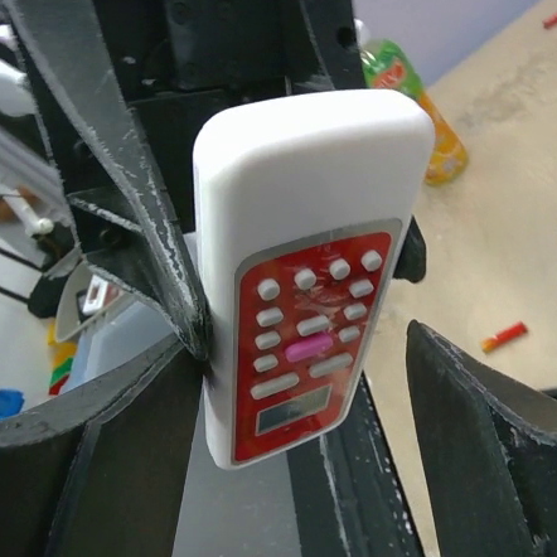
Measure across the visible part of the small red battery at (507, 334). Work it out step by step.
Physical size ~ 4.2 cm
Opposite edges: (483, 348), (525, 326)
Size in pixels = sqrt((525 - 483)**2 + (348 - 326)**2) = 47 px
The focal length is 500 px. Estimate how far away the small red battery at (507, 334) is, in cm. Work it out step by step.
Depth = focal length * physical size / size in pixels = 500 * 4.2 / 47 = 44.7 cm
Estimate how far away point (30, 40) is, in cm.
12.7
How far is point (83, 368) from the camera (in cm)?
96.2
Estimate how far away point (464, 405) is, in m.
0.094
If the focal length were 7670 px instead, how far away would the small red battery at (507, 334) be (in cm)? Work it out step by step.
Depth = focal length * physical size / size in pixels = 7670 * 4.2 / 47 = 685.4 cm
